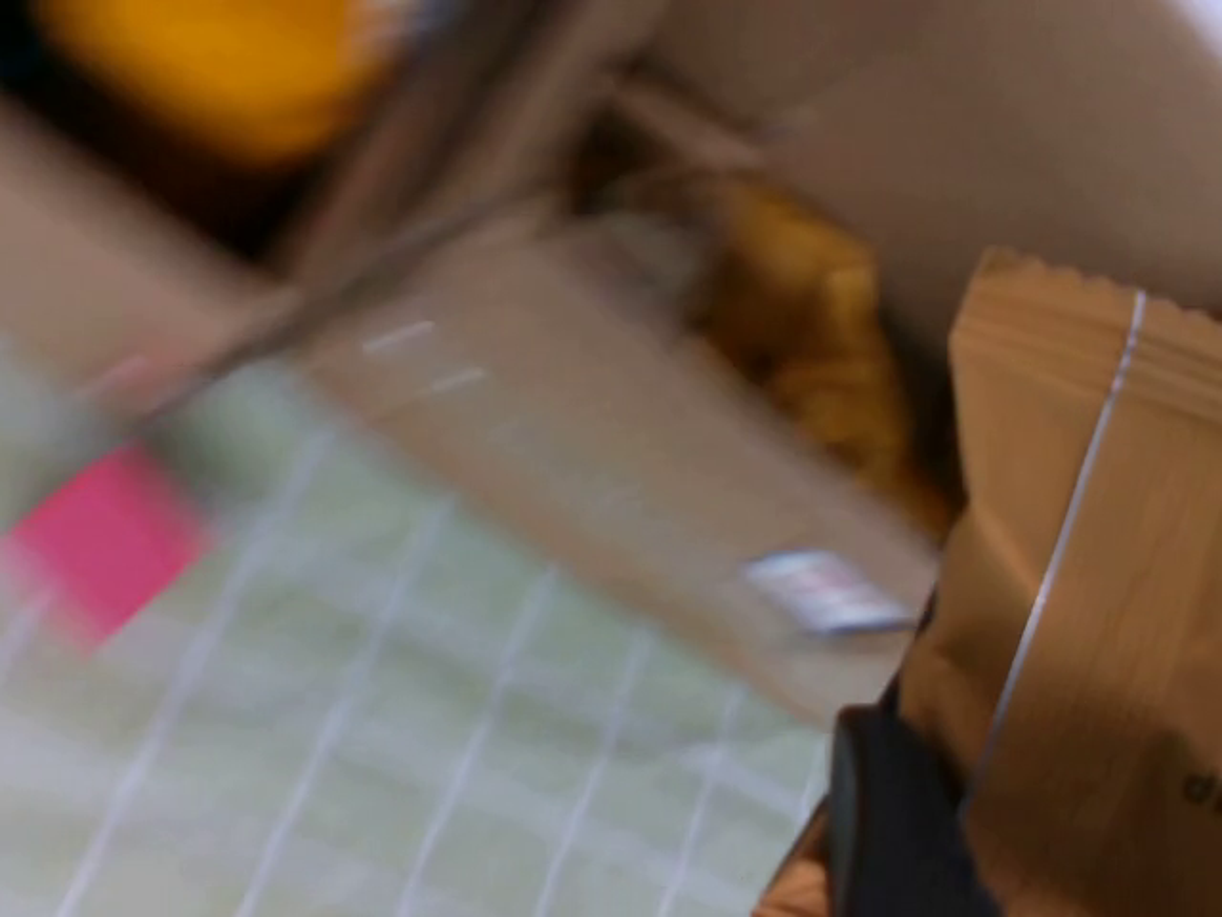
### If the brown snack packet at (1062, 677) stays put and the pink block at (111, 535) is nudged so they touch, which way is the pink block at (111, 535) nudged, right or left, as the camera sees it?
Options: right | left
right

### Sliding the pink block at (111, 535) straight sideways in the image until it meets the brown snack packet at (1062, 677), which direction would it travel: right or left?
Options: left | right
right

